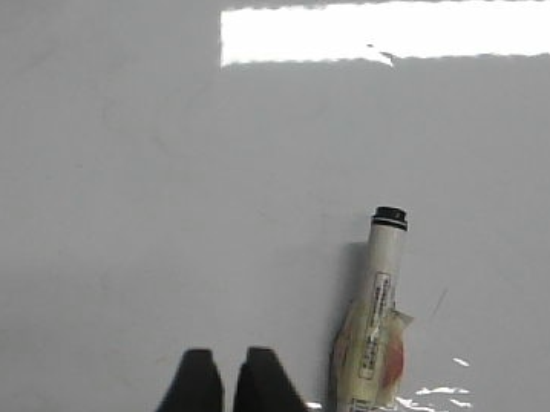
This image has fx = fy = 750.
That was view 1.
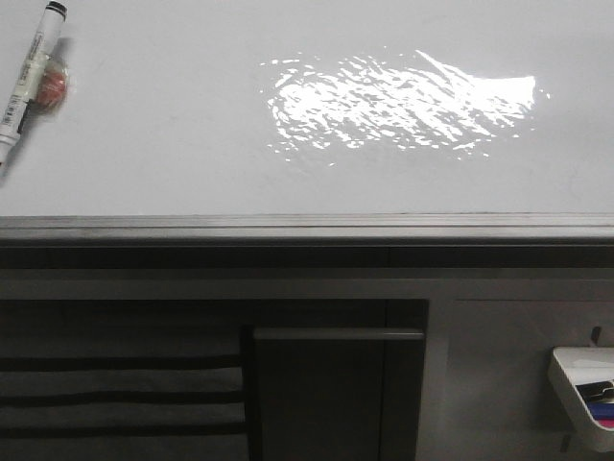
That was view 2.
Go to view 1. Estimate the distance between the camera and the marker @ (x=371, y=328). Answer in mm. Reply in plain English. The marker @ (x=371, y=328) is at a depth of 316 mm.
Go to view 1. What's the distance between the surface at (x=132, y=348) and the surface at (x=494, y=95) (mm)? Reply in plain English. The distance of the surface at (x=132, y=348) from the surface at (x=494, y=95) is about 207 mm.
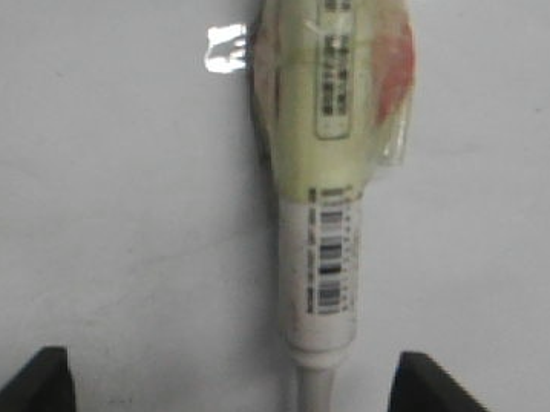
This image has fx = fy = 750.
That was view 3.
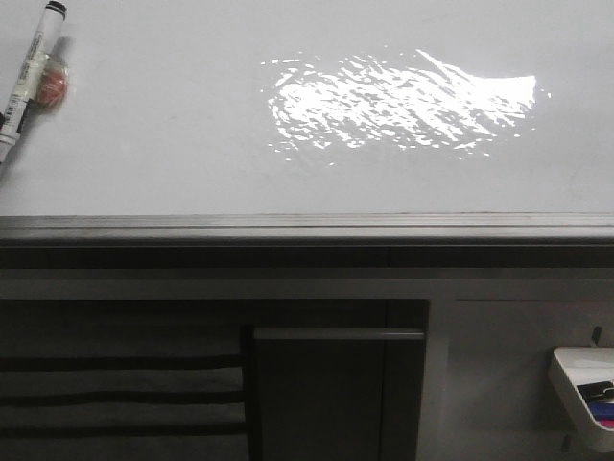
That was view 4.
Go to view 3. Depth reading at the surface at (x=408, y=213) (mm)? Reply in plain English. The distance from the camera to the surface at (x=408, y=213) is 161 mm.
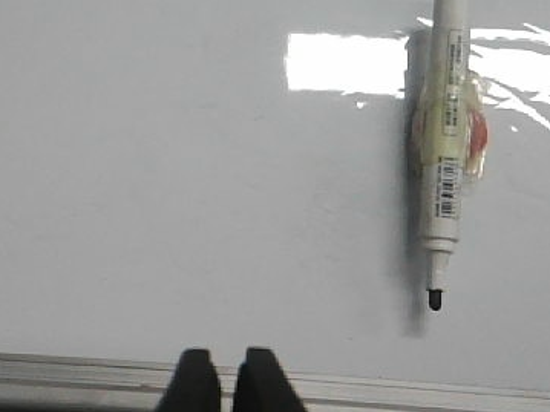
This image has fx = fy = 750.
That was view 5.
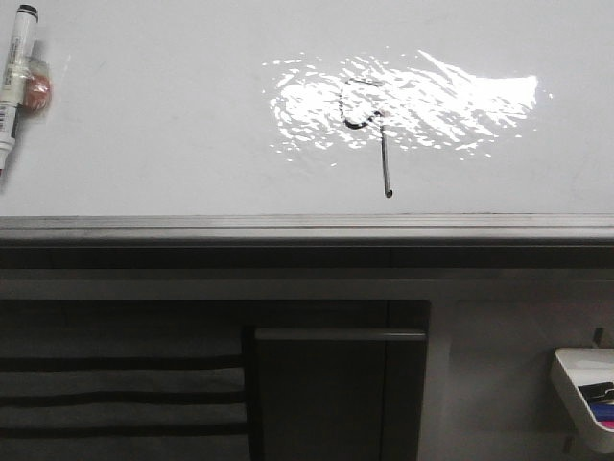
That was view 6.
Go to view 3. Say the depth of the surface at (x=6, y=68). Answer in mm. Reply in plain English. The estimated depth of the surface at (x=6, y=68) from the camera is 138 mm.
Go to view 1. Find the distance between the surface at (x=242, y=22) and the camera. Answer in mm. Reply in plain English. The picture puts the surface at (x=242, y=22) at a depth of 361 mm.
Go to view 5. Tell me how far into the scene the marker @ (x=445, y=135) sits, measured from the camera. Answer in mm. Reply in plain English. The estimated depth of the marker @ (x=445, y=135) from the camera is 295 mm.
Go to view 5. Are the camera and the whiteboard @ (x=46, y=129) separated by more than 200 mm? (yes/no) yes
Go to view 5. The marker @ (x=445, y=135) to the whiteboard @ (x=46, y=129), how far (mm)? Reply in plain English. The segment joining the marker @ (x=445, y=135) and the whiteboard @ (x=46, y=129) has a length of 160 mm.
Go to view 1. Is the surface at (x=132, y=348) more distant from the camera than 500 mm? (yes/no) no
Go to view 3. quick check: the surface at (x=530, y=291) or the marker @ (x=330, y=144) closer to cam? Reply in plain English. Of the surface at (x=530, y=291) and the marker @ (x=330, y=144), the one in front from the camera's view is the marker @ (x=330, y=144).
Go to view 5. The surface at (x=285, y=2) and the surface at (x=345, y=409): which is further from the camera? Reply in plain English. Of the surface at (x=285, y=2) and the surface at (x=345, y=409), the one farther from the camera is the surface at (x=285, y=2).
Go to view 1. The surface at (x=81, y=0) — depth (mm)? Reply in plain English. The surface at (x=81, y=0) is at a depth of 353 mm.
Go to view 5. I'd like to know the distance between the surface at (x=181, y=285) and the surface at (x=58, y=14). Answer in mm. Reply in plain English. In the real scene, the surface at (x=181, y=285) and the surface at (x=58, y=14) are separated by 130 mm, point to point.
